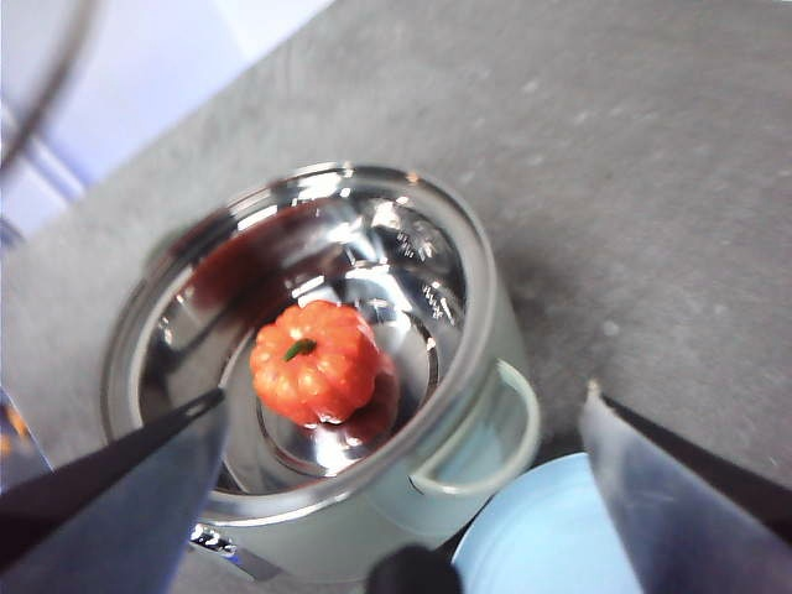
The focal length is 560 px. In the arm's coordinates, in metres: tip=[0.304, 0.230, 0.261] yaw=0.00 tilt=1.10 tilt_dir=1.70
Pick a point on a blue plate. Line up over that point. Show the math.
Blue plate: pixel (546, 545)
Spot straight below the gripper: below the image
Offset right in the image ~ 0.030 m
Offset up in the image ~ 0.037 m
Image right, in the arm's axes = (cos(yaw), sin(yaw)) = (cos(0.00), sin(0.00)) = (1.000, 0.000)
Image up, in the arm's axes = (-sin(yaw), cos(yaw)) = (0.000, 1.000)
Move = offset right * image right + offset up * image up = 0.030 * (1.000, 0.000) + 0.037 * (0.000, 1.000) = (0.030, 0.037) m
Goal = tip + move = (0.304, 0.230) + (0.030, 0.037) = (0.334, 0.267) m
Length of the move = sqrt(0.030**2 + 0.037**2) = 0.048 m
Already lined up (within 0.02 m)? 0.048 >= 0.02, so no
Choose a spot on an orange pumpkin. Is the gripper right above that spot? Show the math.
Orange pumpkin: pixel (314, 361)
Spot straight below the gripper: below the image
Offset right in the image ~ -0.087 m
Offset up in the image ~ 0.116 m
Image right, in the arm's axes = (cos(yaw), sin(yaw)) = (cos(0.00), sin(0.00)) = (1.000, 0.000)
Image up, in the arm's axes = (-sin(yaw), cos(yaw)) = (0.000, 1.000)
Move = offset right * image right + offset up * image up = -0.087 * (1.000, 0.000) + 0.116 * (0.000, 1.000) = (-0.087, 0.116) m
Goal = tip + move = (0.304, 0.230) + (-0.087, 0.116) = (0.217, 0.346) m
Length of the move = sqrt((-0.087)**2 + 0.116**2) = 0.145 m
Lined up (within 0.02 m)? 0.145 >= 0.02, so no
